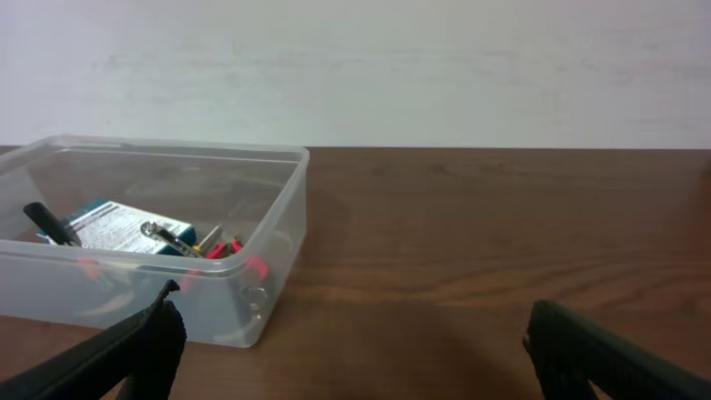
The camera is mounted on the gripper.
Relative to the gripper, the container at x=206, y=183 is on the left.
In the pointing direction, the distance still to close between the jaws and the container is thirty-one centimetres.
